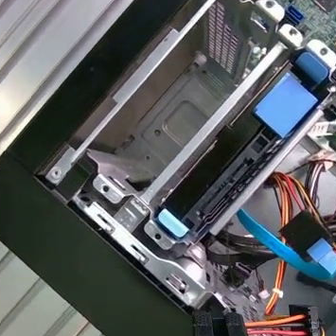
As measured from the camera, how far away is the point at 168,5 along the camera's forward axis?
0.578 ft

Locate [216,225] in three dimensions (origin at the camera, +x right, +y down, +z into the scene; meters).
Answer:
(0.026, 0.031, 0.199)

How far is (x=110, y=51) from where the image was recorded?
17.9cm

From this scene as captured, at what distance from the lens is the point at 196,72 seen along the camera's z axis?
34.4cm

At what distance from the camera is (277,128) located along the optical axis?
0.185 metres

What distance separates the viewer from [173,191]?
7.68 inches

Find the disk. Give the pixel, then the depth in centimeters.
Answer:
[221,184], 19.3 centimeters

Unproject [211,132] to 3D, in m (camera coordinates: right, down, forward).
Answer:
(0.023, -0.018, 0.193)

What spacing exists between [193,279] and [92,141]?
8.4 centimetres

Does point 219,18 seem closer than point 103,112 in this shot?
No

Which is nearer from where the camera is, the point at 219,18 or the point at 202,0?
the point at 202,0

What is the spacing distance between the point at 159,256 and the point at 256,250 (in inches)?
4.18

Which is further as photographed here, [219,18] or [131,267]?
[219,18]

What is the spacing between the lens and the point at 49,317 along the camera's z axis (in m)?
0.363

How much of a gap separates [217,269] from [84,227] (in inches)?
5.39

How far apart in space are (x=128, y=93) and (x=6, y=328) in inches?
11.80

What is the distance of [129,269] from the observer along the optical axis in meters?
0.177

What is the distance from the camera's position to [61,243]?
18.1 cm
